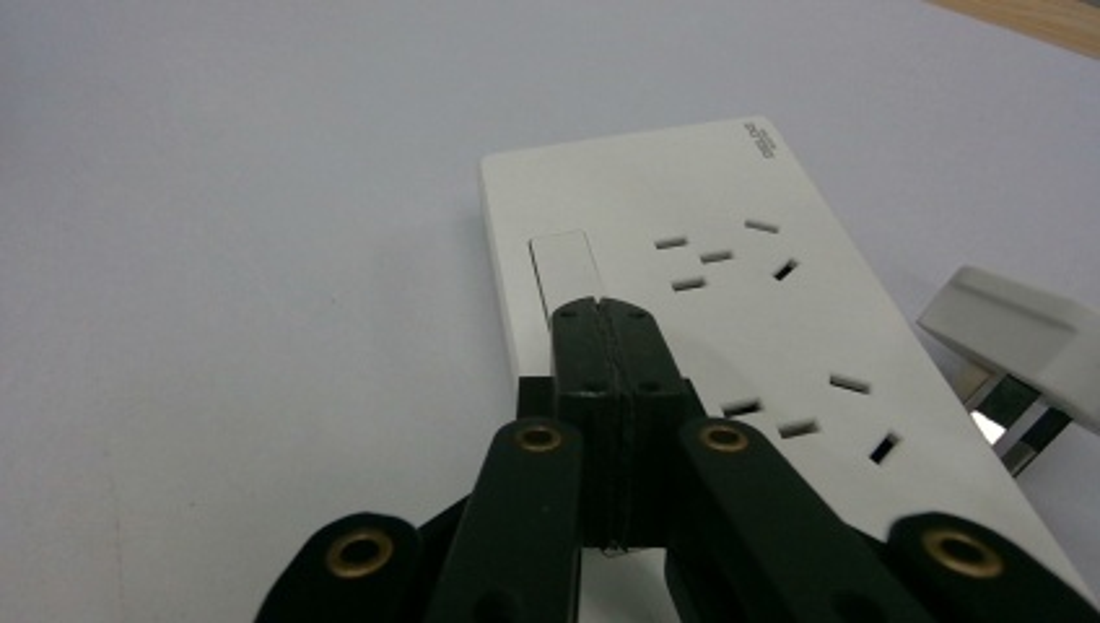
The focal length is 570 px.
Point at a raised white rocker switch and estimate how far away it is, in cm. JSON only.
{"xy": [564, 273], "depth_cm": 13.0}
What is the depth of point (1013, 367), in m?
0.10
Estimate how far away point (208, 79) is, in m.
0.22
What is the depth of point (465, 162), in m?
0.19
